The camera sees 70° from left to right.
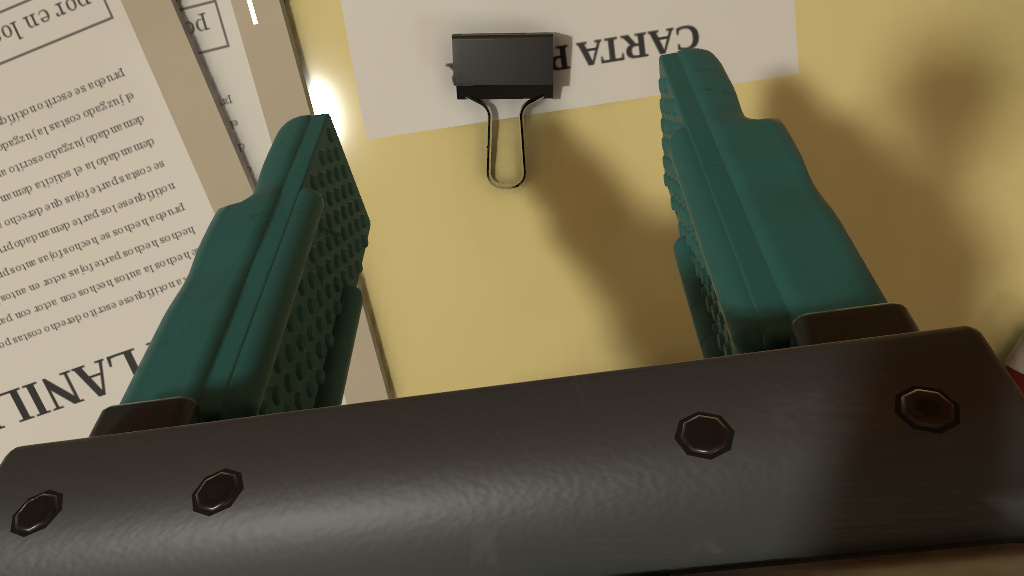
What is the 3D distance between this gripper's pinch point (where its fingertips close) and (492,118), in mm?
107

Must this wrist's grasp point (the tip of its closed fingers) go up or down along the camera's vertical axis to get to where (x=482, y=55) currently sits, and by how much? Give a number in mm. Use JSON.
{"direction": "up", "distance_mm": 45}

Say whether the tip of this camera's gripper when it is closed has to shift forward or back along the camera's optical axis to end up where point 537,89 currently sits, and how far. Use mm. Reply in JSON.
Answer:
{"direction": "forward", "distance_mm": 92}

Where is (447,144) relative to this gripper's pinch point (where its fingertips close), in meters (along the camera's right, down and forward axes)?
(-0.021, -0.021, 0.106)

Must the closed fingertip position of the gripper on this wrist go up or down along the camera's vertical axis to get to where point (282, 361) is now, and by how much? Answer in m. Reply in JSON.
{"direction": "down", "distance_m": 0.040}

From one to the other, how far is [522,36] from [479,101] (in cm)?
2.6

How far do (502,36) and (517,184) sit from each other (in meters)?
0.049

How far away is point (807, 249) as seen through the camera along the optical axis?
0.295 ft

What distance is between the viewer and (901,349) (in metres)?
0.065

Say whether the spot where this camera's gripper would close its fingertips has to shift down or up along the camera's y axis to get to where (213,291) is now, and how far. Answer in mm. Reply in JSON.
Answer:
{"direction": "down", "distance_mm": 30}

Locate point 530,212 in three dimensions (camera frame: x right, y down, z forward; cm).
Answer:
(0.7, -2.7, 26.1)

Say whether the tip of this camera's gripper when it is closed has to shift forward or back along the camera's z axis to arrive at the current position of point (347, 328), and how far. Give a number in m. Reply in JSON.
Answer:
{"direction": "back", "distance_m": 0.020}

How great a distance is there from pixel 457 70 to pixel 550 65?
30 mm

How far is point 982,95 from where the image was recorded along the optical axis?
244 mm

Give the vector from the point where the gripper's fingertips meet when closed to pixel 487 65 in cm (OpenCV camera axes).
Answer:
(-0.6, -4.2, 8.5)

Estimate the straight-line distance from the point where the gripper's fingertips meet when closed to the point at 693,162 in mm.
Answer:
51

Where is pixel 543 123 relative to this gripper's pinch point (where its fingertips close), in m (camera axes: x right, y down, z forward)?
(0.013, -0.028, 0.103)

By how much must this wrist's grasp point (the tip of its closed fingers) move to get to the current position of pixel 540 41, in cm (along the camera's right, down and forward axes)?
(1.1, -4.9, 8.1)

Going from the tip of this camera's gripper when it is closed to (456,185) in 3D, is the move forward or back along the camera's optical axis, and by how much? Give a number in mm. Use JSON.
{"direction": "forward", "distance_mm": 110}

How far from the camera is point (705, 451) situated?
6.0 cm
